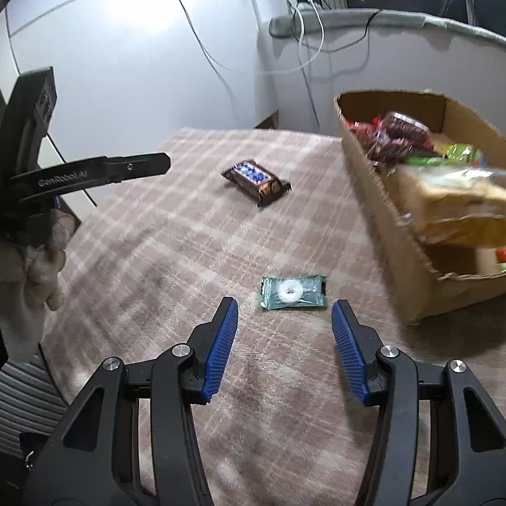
- distance camera to the cardboard box: 99 mm.
- the small green candy packet located at (x=280, y=291) depth: 166 mm.
- length (the small green candy packet located at (x=280, y=291)): 46 mm.
- the small green candy packet located at (x=280, y=291) ↔ the cardboard box located at (x=426, y=288) distance: 98 mm.
